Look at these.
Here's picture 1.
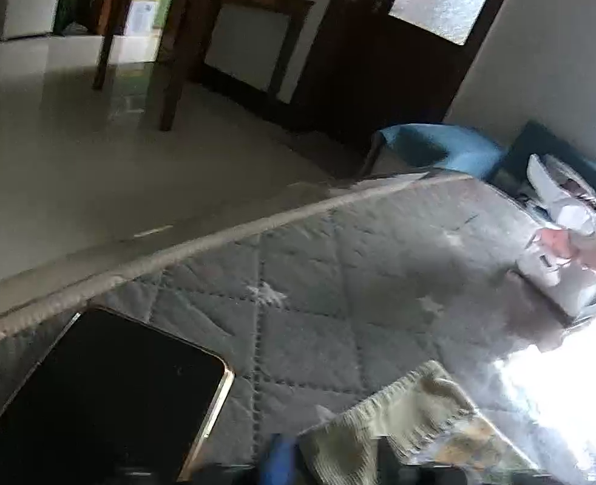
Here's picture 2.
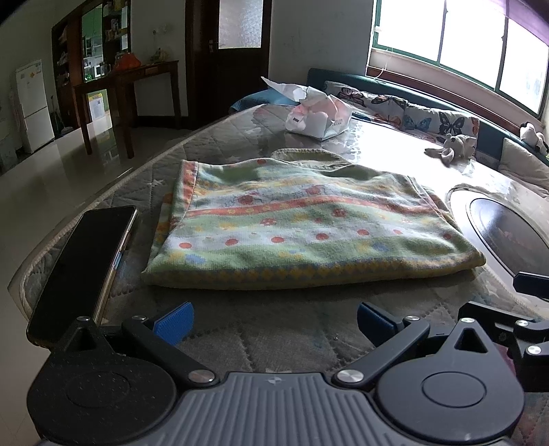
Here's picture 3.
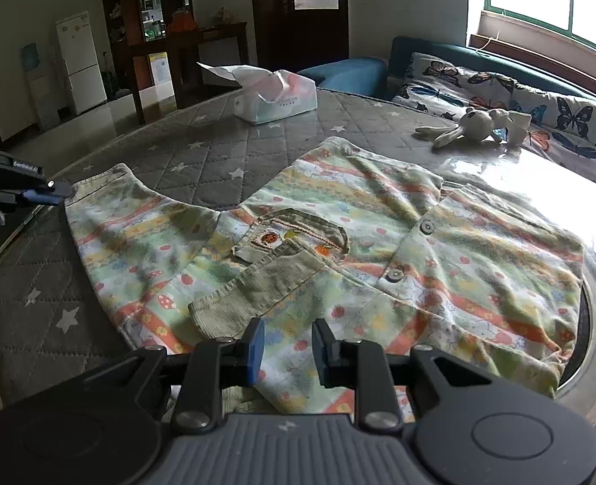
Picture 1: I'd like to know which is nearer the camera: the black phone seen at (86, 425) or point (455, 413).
The black phone seen at (86, 425) is nearer.
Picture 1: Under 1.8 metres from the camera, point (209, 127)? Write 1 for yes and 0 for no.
0
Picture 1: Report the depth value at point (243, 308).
Approximately 0.2 metres.
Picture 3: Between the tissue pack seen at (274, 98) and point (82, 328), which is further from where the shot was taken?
I think the tissue pack seen at (274, 98).
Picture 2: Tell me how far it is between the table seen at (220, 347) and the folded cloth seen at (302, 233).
Around 0.1 metres, point to point.
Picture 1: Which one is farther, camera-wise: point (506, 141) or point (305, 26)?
The more distant is point (305, 26).
